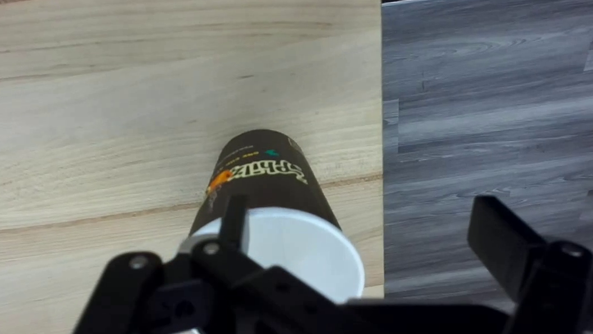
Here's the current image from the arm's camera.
Estimate how far point (392,200) lies from point (41,317) in the physical scene. Don't use digits.
one hundred twenty-four centimetres
Compare the depth of point (415,132) and point (501,14). Which is farther?
point (415,132)
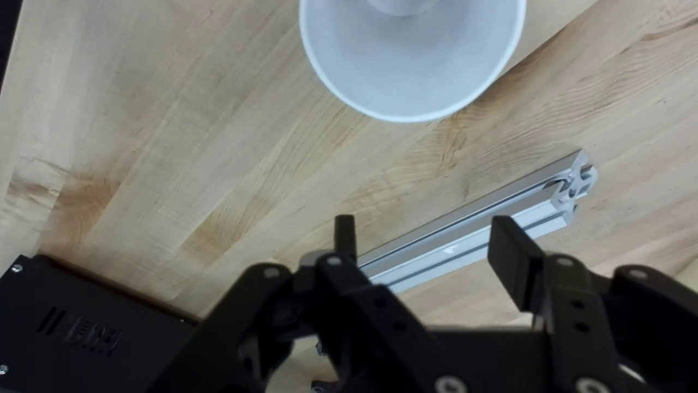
Estimate how far point (325,134) lies from point (353,200) in the physical scene. Don't use digits.
eight centimetres
Compare the depth of point (325,134) and point (428,256). Which is farther?
point (428,256)
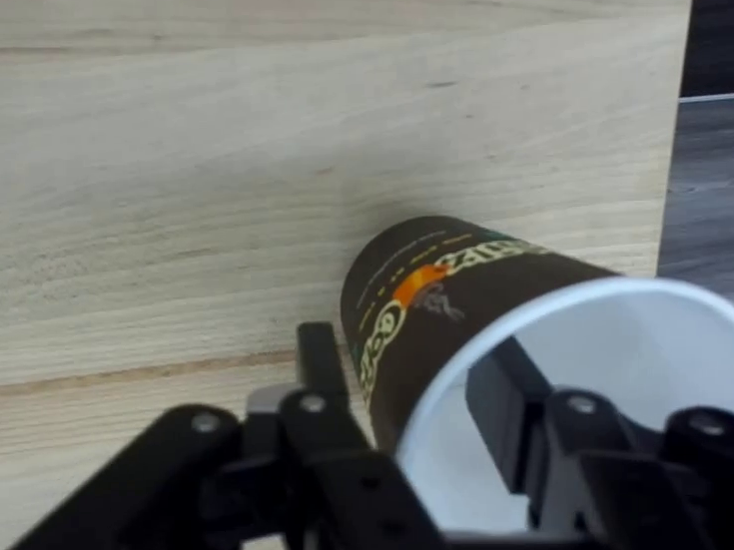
Estimate how far point (58,32) lies from point (647,164) in the physical scene. Don't use digits.
nineteen centimetres
Compare the depth of point (647,164) and point (58,32). Which is farther?
point (647,164)
